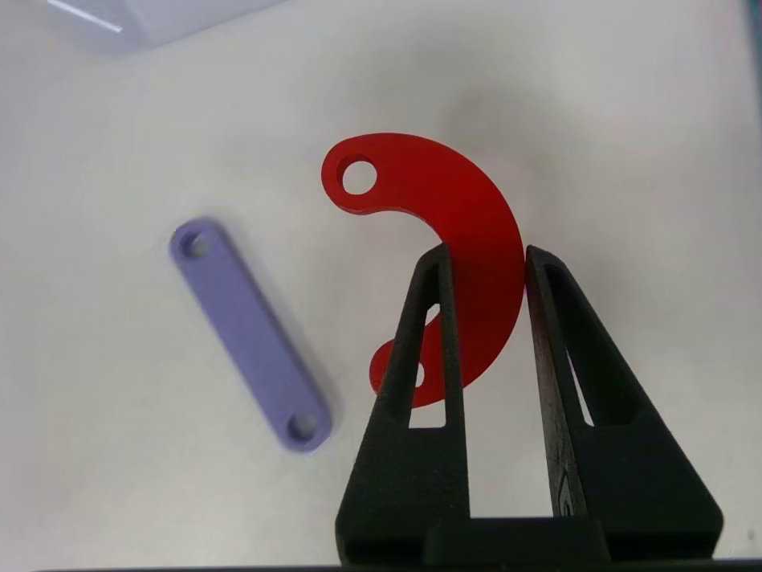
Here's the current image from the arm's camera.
The estimated width of the far-edge purple strip is two centimetres.
Lengthwise, the far-edge purple strip comes in at around nine centimetres.
